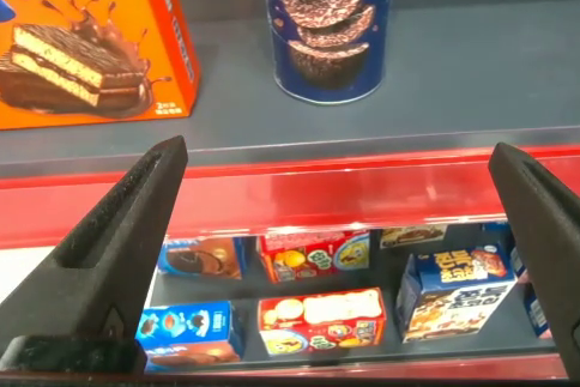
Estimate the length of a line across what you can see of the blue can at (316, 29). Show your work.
Real size ≈ 6.1 cm
Edges: (271, 29), (386, 29)
Size in the image = 386 − 271 = 115 px
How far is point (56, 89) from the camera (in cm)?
21.0
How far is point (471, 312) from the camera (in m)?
0.452
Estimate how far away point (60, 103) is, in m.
0.217
